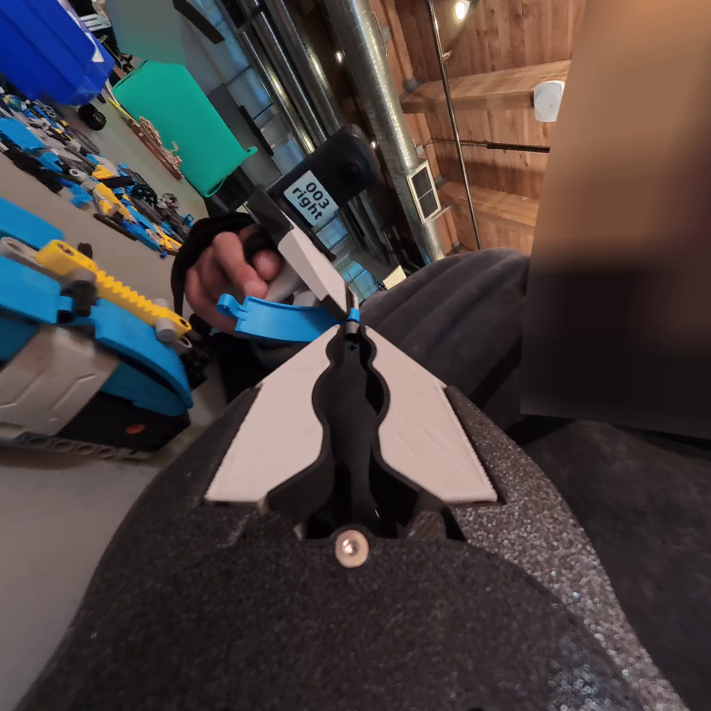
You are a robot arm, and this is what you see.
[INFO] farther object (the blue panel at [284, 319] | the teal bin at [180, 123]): teal bin
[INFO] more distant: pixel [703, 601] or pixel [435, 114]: pixel [435, 114]
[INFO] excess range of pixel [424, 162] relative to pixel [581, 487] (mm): 3527
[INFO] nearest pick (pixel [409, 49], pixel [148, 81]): pixel [148, 81]
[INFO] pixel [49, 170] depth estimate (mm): 258
